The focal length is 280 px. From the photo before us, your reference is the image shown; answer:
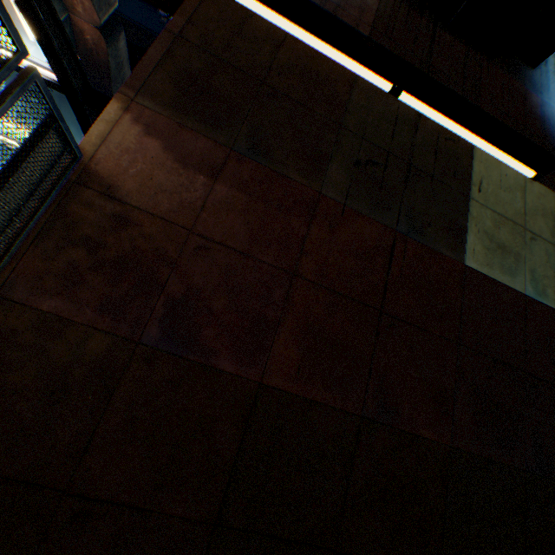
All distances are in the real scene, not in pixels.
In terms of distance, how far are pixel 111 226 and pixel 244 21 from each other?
14.7ft

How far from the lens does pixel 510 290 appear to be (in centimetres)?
526

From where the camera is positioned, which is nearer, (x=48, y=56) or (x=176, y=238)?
(x=176, y=238)

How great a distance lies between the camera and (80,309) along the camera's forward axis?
310 cm

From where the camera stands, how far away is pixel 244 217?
3.98 m

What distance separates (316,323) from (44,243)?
344 cm

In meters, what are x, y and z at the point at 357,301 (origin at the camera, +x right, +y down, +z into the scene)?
(1.21, 0.36, 4.20)

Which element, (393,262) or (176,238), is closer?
(176,238)

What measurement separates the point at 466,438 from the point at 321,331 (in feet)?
9.10

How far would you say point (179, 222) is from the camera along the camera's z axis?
145 inches

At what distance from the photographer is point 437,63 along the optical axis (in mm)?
6438

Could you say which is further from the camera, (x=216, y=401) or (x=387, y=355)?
(x=387, y=355)

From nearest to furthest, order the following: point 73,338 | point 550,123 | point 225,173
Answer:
point 73,338, point 225,173, point 550,123

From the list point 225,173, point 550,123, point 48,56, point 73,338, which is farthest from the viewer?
point 550,123

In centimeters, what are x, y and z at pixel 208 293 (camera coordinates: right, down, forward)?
(-89, 21, 356)

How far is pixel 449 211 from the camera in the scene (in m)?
5.30

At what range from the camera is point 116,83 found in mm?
13602

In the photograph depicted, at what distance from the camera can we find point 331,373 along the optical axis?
3.79m

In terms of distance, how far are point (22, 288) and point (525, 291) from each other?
7.93 m

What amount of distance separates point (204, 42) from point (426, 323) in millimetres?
5834

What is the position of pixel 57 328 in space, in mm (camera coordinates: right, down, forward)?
(-2370, 547, 2992)

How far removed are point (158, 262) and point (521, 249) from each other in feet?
22.4

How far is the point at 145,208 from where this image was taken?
359 centimetres
